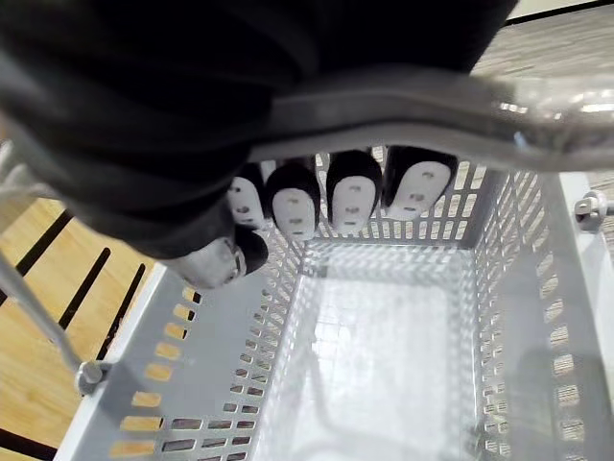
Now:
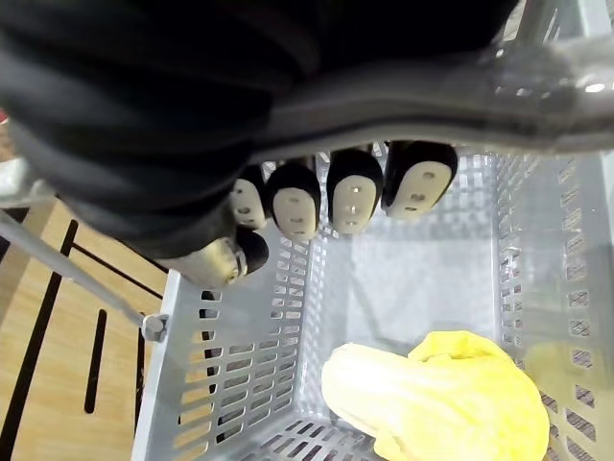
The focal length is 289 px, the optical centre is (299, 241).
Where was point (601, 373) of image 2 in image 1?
out of view
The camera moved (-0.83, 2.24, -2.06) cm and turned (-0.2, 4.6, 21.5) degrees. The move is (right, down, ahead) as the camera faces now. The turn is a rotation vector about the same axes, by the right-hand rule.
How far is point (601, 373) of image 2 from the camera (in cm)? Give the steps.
Match in image 1: out of view, so can't triangulate
Estimated depth ≈ 11.6 cm
